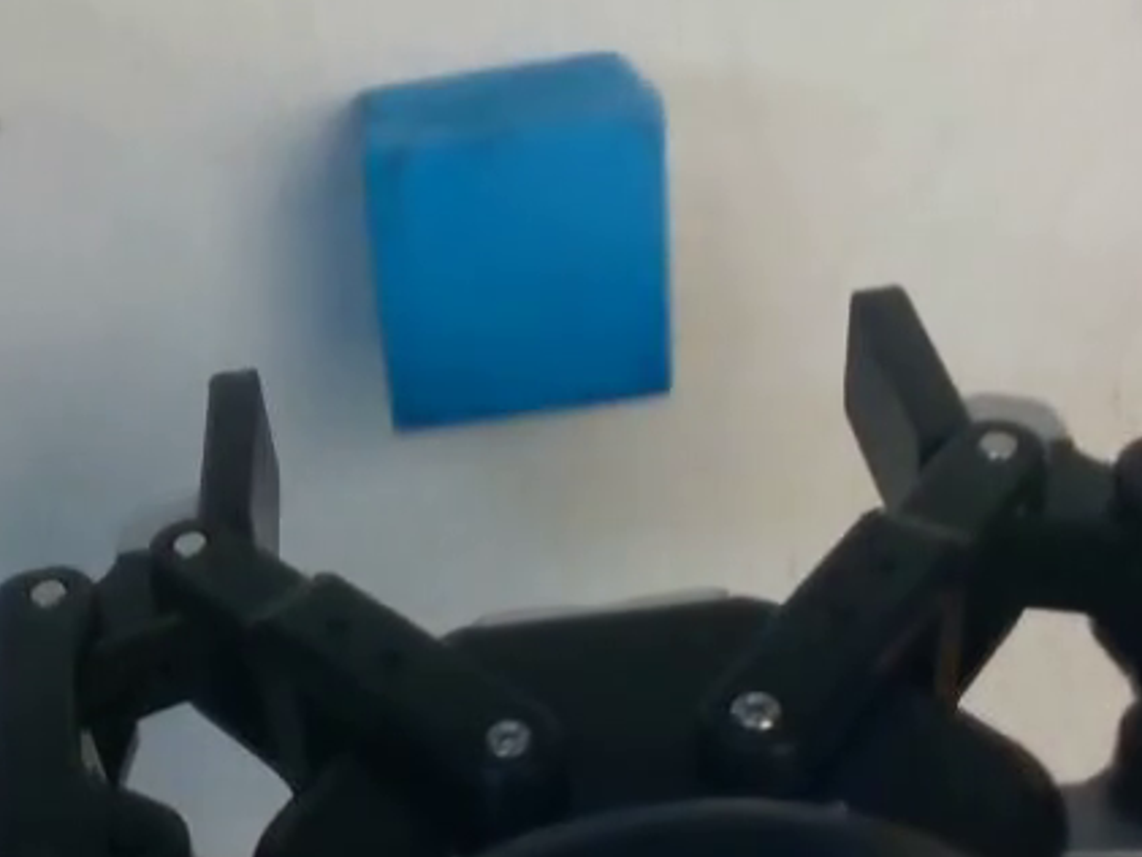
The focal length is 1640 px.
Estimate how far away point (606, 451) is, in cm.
34.4
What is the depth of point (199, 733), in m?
0.376
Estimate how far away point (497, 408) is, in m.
0.289
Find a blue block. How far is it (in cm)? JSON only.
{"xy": [522, 237], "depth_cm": 27.5}
